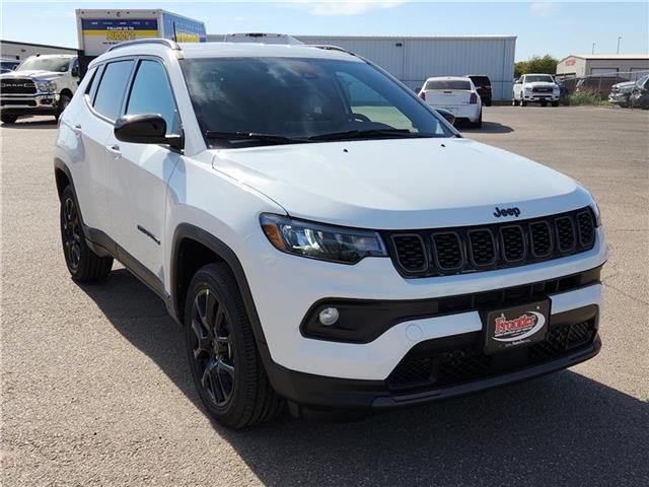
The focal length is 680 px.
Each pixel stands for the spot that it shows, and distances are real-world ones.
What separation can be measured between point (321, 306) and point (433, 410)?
3.95 feet

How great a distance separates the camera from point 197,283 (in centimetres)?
330

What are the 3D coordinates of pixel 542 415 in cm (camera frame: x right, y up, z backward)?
(112, -88, -347)

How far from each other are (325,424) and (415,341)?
3.17ft

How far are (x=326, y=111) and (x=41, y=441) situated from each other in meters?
2.37

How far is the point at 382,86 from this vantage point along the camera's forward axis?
15.2 ft

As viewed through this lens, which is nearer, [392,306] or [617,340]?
[392,306]

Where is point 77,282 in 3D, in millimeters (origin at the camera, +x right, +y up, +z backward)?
(-2077, -328, -5680)

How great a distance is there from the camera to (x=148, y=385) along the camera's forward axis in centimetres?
383

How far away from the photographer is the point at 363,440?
10.6 ft

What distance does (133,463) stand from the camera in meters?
3.05

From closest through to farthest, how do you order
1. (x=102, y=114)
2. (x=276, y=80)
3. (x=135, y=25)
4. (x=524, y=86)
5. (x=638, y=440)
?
(x=638, y=440) < (x=276, y=80) < (x=102, y=114) < (x=135, y=25) < (x=524, y=86)

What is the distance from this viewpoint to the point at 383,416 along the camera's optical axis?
346 centimetres

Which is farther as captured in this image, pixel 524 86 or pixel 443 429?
pixel 524 86

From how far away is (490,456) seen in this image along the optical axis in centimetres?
310

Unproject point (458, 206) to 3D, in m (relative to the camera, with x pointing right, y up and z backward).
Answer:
(0.56, 0.15, -2.81)

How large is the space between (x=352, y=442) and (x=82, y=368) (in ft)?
5.88

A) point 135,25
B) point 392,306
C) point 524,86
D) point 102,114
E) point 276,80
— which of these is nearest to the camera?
point 392,306

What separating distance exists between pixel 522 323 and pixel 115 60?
3621 millimetres

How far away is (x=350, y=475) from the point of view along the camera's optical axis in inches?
116

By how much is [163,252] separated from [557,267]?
80.5 inches

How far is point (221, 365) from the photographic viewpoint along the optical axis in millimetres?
3230

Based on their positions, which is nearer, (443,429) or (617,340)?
(443,429)
